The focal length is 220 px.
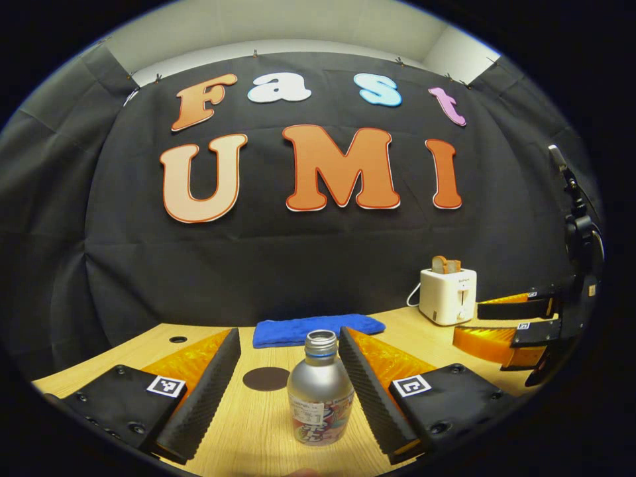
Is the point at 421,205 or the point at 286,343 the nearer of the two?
the point at 286,343

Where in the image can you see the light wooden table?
(259,430)

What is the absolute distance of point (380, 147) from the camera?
0.66 metres

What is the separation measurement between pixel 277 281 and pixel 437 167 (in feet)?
2.50

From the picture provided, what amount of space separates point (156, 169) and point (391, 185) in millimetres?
867

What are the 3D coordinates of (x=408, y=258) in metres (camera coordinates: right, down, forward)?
(0.320, 0.075, 0.695)

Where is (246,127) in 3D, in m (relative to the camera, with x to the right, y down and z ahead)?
(-0.237, -0.451, 0.625)

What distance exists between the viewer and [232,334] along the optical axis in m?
0.13

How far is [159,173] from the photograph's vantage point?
1.960ft

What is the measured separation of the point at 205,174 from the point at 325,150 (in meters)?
0.41

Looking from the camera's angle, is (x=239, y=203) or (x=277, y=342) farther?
(x=239, y=203)

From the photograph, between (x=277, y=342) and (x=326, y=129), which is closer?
(x=277, y=342)

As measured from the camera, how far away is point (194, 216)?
0.59 m

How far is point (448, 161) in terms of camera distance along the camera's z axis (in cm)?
70.8

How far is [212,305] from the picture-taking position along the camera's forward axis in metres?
0.60

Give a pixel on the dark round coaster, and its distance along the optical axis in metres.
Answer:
(266,377), 0.295 metres

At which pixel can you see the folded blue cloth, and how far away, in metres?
(285, 332), 0.502 metres

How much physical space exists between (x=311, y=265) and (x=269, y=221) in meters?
0.20

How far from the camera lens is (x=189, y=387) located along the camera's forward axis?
5.8 centimetres

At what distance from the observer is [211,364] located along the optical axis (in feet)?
0.28
